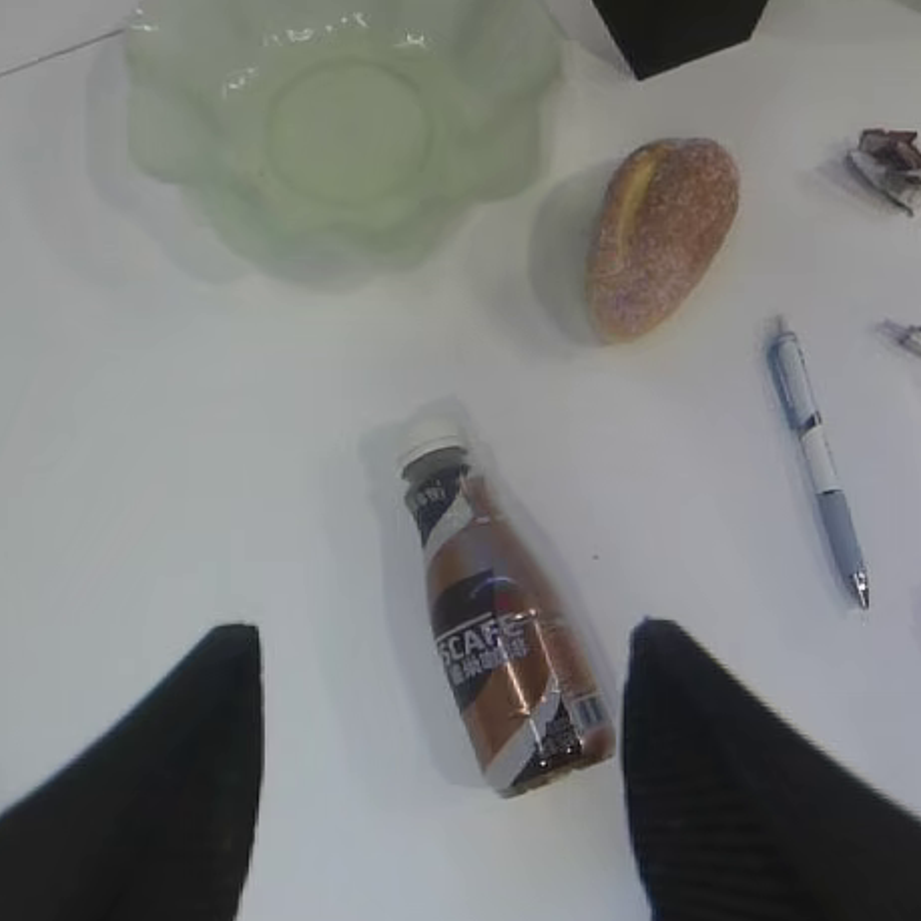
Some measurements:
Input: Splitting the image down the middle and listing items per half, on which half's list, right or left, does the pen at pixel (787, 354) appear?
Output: Right
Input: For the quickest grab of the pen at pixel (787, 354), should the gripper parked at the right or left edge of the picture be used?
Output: Right
